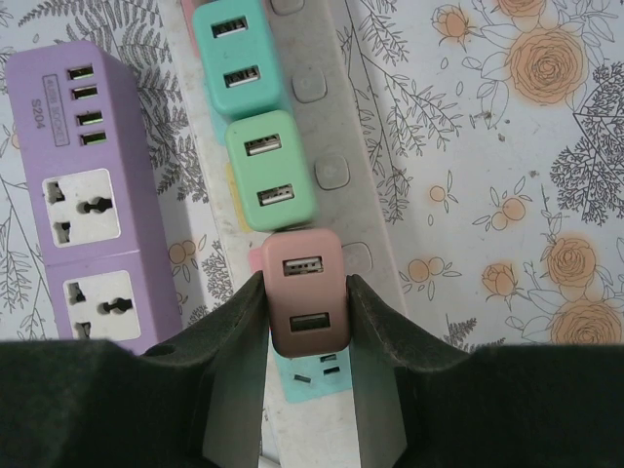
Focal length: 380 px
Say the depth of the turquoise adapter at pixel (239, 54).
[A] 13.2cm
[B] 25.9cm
[A] 13.2cm
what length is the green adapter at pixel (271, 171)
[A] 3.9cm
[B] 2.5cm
[A] 3.9cm
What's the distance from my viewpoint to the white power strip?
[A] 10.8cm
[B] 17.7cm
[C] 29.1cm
[B] 17.7cm
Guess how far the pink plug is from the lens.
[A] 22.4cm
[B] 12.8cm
[B] 12.8cm
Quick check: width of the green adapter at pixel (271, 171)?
2.5cm
